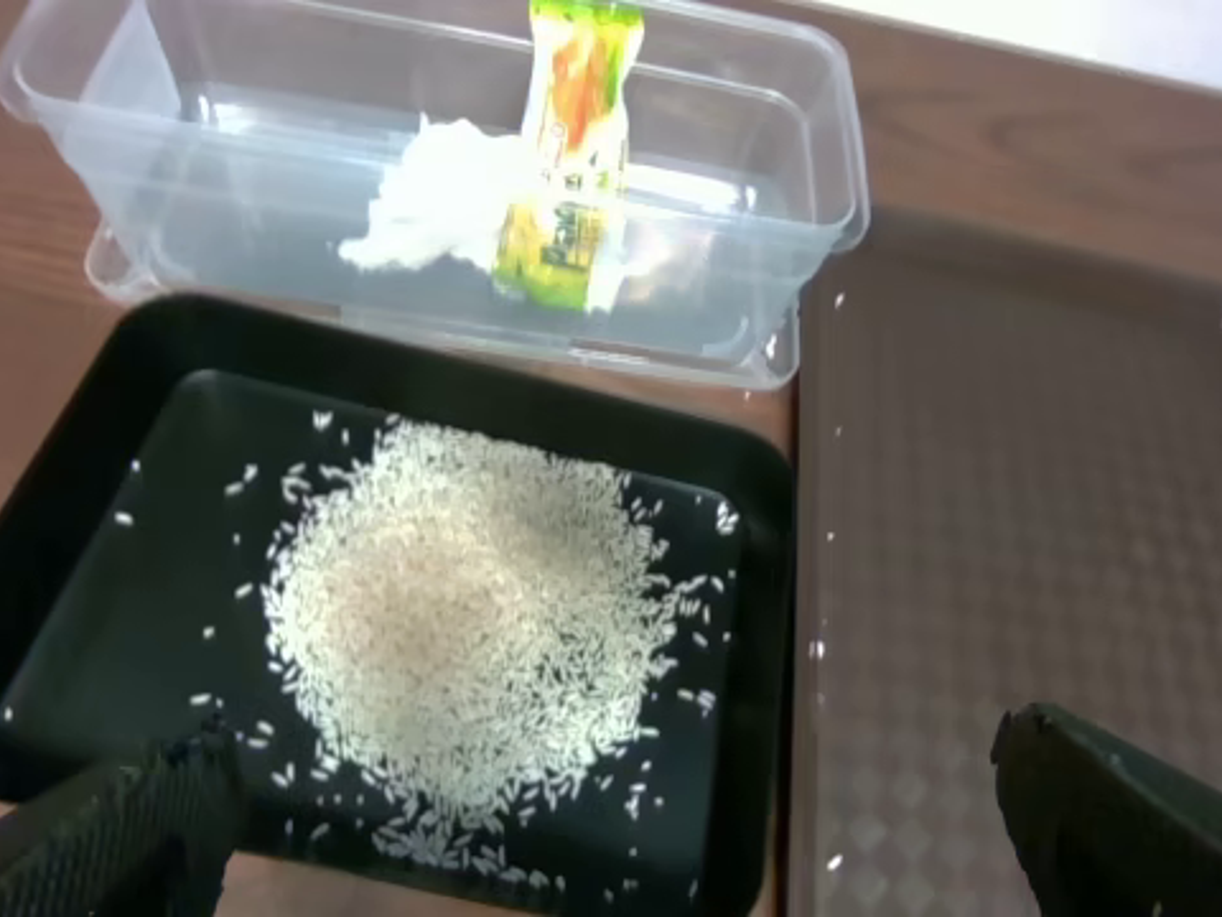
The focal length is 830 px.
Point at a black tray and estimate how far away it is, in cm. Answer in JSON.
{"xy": [57, 666], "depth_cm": 29.2}
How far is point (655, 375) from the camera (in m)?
0.39
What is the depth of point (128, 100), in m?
0.35
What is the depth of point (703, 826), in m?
0.30
